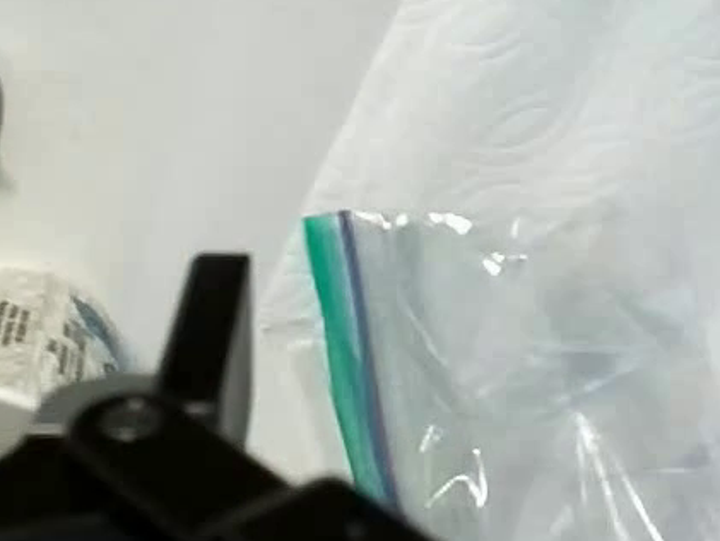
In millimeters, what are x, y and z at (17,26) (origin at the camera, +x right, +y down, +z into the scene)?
(-99, -71, 357)

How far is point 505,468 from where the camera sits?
1.411 ft

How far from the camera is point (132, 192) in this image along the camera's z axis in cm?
38.1

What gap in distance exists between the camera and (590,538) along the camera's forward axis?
45.0 centimetres

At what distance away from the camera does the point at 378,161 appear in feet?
1.273

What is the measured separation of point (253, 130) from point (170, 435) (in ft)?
0.892

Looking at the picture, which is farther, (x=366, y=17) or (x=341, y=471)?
(x=341, y=471)

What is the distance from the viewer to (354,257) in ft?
1.281

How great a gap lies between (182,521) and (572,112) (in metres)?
0.311

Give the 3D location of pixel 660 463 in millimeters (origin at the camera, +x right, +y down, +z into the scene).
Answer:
(105, 66, 445)

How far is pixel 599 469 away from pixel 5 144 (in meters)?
0.226

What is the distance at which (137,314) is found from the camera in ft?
1.297

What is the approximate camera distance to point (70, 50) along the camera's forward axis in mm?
362

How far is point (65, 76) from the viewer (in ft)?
1.196

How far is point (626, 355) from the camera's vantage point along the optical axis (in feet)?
1.396

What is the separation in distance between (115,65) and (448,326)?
0.135 meters

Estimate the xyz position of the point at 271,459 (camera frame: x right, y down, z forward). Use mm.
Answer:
(-29, 62, 418)

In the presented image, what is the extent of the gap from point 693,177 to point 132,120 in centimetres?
18.0

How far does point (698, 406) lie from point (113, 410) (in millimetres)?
353
